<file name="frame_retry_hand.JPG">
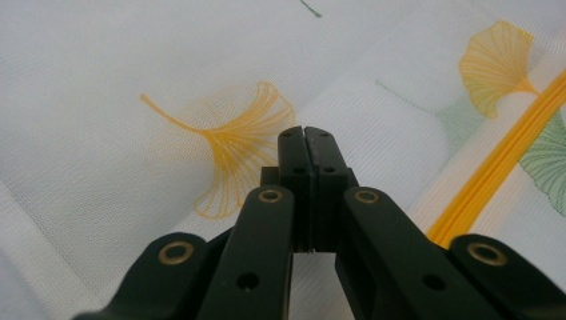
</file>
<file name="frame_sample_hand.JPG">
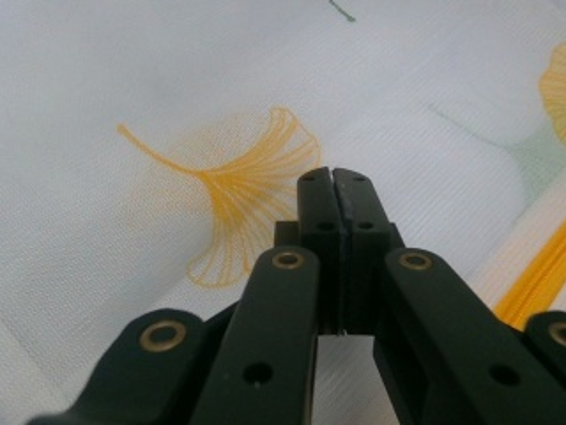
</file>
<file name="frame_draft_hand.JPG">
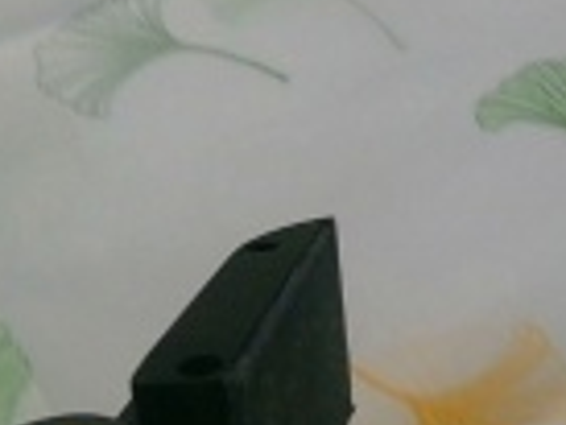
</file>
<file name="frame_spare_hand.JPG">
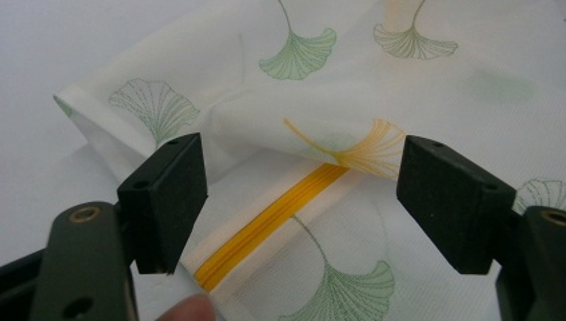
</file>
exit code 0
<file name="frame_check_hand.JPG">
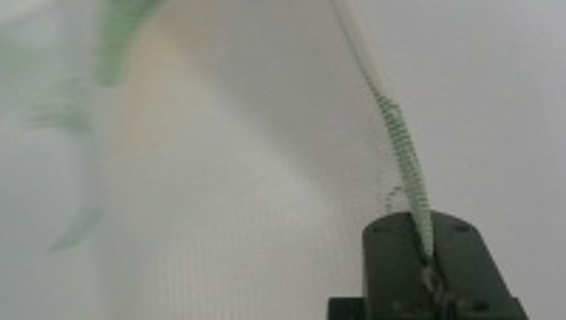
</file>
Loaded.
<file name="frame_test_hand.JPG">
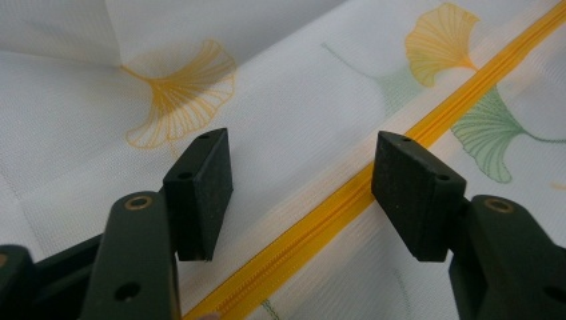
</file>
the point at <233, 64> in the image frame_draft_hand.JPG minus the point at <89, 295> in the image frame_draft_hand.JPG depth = 44 millimetres
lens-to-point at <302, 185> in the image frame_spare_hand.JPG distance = 160 millimetres
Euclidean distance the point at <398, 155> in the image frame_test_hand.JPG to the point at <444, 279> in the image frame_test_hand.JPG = 66 millimetres
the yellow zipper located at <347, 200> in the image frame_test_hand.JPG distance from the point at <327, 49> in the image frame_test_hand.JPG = 86 millimetres
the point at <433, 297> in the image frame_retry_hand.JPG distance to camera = 46 millimetres
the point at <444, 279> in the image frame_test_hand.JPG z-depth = 120 millimetres
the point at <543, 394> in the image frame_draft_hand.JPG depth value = 179 millimetres
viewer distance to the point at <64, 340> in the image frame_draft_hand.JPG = 197 millimetres
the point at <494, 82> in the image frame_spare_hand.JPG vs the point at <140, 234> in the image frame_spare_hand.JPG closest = the point at <140, 234> in the image frame_spare_hand.JPG
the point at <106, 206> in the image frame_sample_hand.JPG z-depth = 118 millimetres
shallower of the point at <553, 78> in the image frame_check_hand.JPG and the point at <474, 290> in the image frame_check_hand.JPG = the point at <474, 290> in the image frame_check_hand.JPG
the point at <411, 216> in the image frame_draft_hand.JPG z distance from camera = 212 millimetres
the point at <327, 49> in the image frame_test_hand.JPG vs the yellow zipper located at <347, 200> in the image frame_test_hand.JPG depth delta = 30 millimetres
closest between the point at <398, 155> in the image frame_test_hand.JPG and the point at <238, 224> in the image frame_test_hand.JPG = the point at <398, 155> in the image frame_test_hand.JPG
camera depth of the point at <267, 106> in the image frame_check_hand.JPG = 216 millimetres
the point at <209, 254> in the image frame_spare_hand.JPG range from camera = 141 millimetres
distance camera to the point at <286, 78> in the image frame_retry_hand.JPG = 130 millimetres
